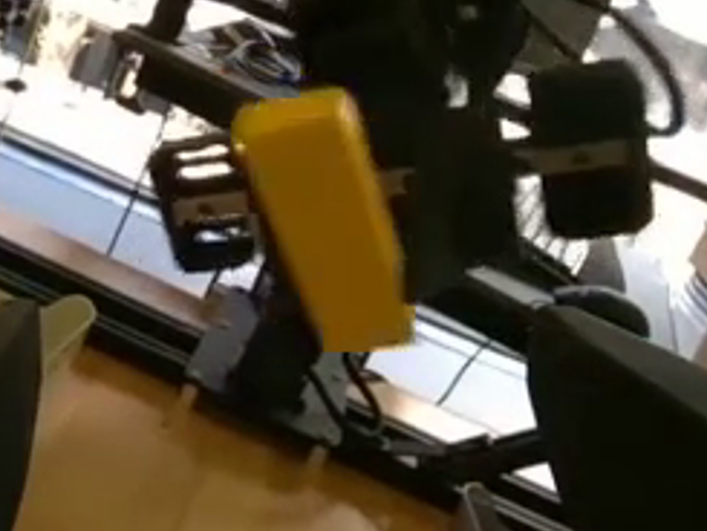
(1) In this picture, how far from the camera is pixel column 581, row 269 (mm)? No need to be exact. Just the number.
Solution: 1252
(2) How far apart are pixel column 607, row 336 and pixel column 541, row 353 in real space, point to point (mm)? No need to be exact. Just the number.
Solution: 12
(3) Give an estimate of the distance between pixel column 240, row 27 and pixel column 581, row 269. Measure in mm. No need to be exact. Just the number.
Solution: 621
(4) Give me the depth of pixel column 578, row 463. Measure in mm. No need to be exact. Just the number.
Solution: 100
